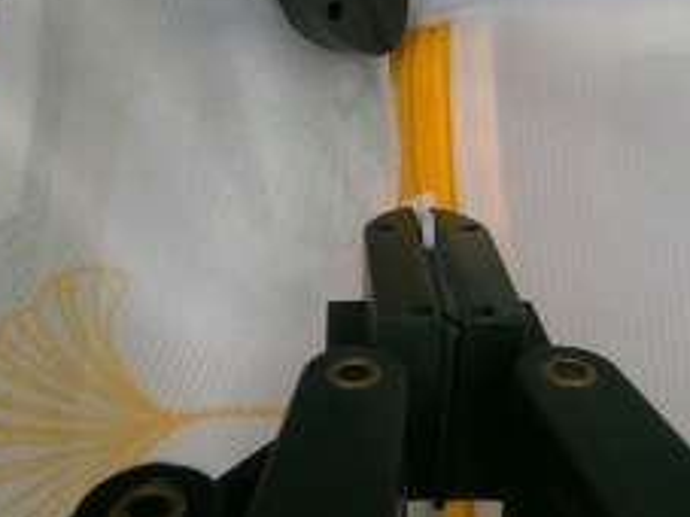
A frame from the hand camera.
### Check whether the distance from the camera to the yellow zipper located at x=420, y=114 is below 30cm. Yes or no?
Yes

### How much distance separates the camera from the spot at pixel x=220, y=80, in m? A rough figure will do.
I'd estimate 0.13m.

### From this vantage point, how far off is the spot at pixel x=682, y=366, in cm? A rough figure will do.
Roughly 12cm from the viewpoint.

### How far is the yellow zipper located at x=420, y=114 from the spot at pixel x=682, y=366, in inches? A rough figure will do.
It comes to 3in.

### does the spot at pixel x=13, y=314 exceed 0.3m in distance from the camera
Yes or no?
No

